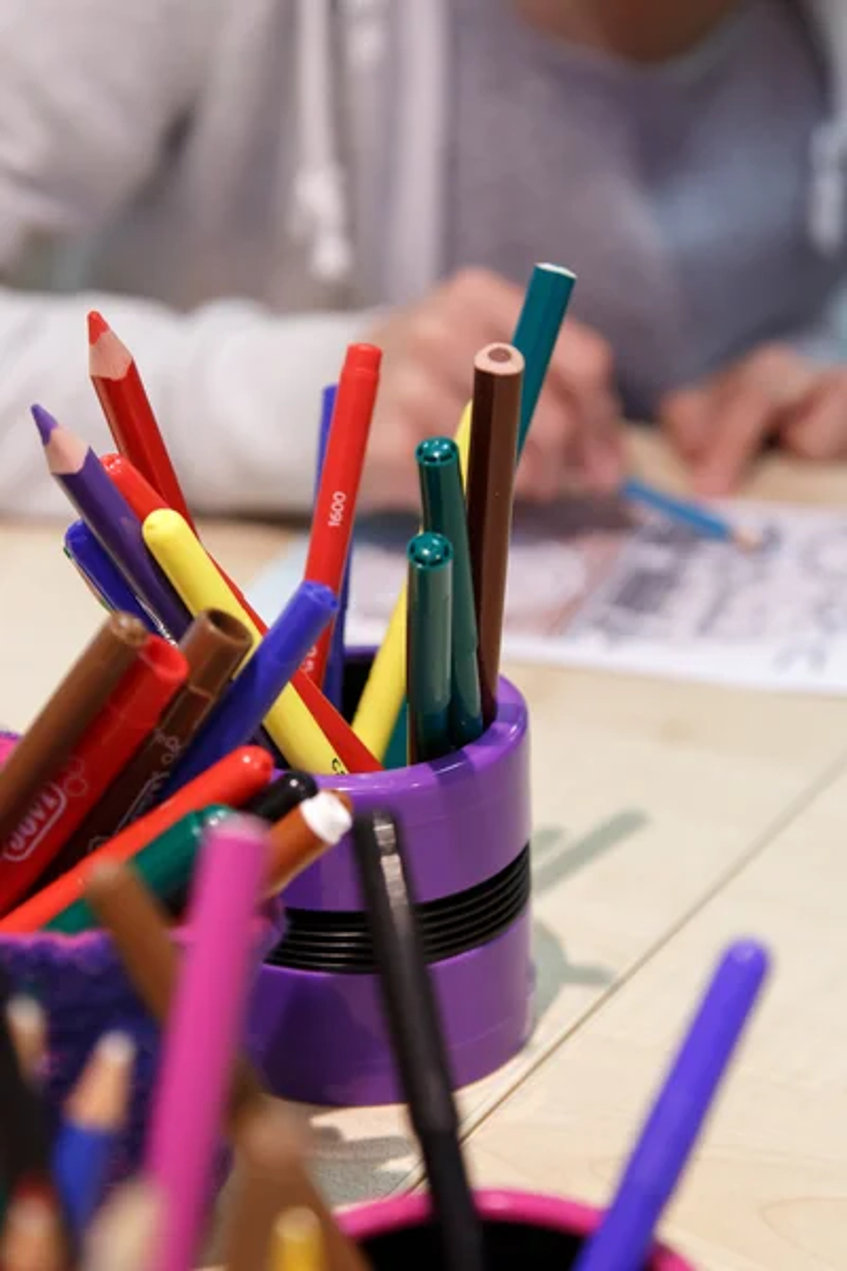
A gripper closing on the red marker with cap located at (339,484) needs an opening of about eight millimetres.
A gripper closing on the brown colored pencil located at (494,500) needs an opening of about ten millimetres.
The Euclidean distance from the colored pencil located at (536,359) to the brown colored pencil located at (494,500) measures fifty-two millimetres.
